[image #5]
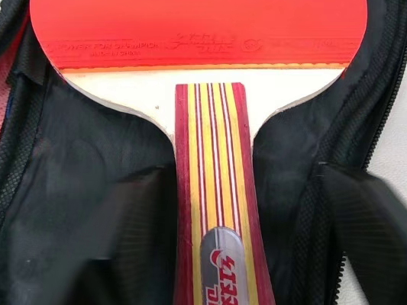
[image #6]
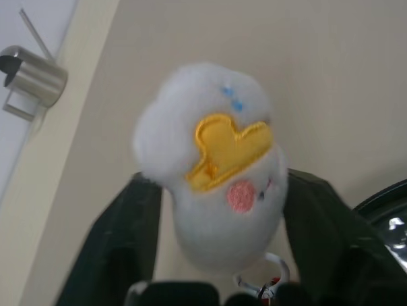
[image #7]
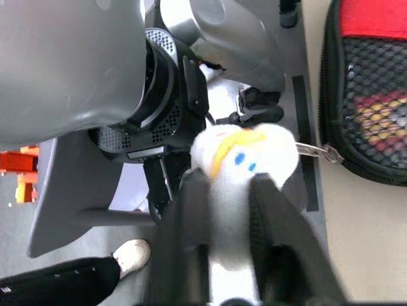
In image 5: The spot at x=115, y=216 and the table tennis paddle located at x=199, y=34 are 8 cm apart.
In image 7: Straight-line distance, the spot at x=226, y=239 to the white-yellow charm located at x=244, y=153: 3 cm.
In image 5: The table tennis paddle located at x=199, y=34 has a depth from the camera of 12 cm.
